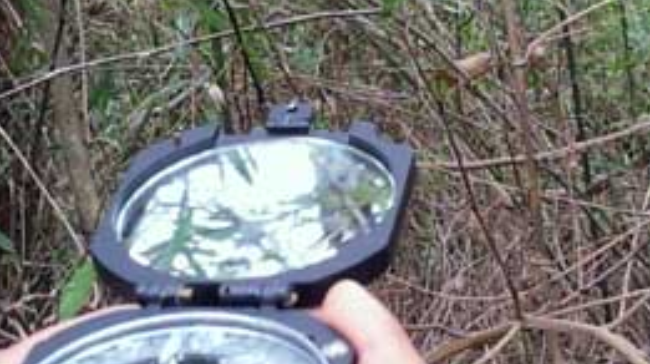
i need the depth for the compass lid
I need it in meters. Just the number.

0.496

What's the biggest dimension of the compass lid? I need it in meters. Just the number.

0.075

